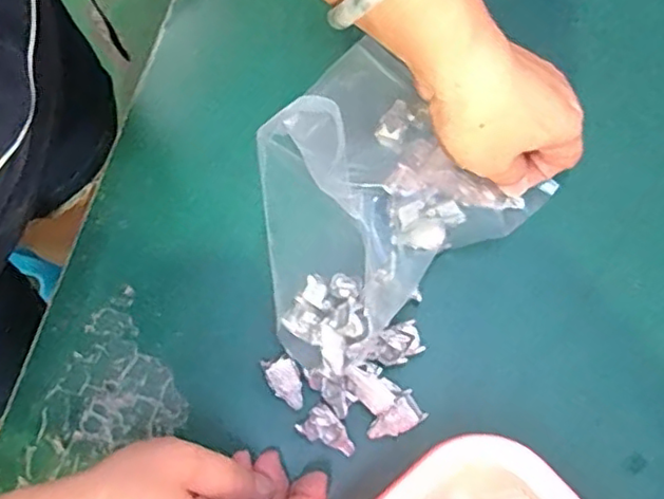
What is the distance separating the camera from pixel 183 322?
373 mm

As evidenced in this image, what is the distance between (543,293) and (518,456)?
123 mm

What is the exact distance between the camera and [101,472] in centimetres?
28.8

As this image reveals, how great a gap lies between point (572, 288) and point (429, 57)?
167mm

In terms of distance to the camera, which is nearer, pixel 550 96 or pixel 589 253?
pixel 550 96

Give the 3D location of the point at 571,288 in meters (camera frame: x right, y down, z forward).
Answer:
(0.138, 0.022, 0.377)

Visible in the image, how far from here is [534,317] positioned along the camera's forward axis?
0.37 meters

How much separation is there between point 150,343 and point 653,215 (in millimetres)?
301

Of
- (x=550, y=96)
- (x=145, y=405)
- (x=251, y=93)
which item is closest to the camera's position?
(x=550, y=96)

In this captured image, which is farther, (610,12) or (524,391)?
(610,12)

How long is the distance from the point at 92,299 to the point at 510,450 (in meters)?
0.24

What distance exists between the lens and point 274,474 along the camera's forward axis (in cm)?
33.5

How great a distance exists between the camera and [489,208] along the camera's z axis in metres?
0.38

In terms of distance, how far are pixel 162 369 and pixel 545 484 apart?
0.21m

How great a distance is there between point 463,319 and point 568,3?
21.7cm

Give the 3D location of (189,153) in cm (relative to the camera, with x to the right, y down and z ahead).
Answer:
(-8.8, -5.9, 40.2)

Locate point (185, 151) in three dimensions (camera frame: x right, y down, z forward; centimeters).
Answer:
(-9.0, -6.0, 40.3)

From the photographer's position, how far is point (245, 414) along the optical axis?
35.8 cm

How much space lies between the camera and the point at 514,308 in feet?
1.23

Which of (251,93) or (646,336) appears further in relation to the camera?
(251,93)

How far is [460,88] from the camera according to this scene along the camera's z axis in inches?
11.72

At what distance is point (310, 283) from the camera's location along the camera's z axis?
1.176 ft

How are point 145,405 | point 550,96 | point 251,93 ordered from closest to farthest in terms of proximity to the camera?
point 550,96 < point 145,405 < point 251,93
